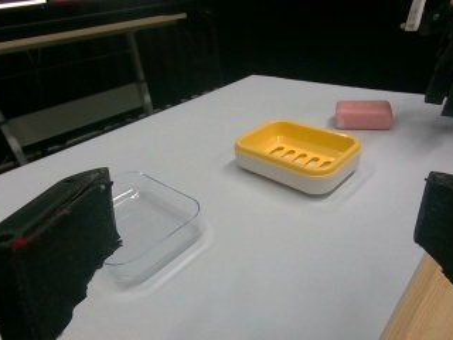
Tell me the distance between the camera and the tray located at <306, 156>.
37.4 centimeters
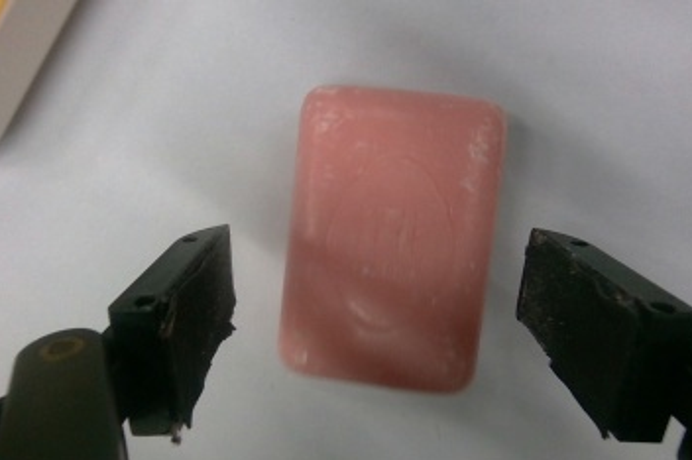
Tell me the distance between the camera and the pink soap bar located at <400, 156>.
10.5 centimeters
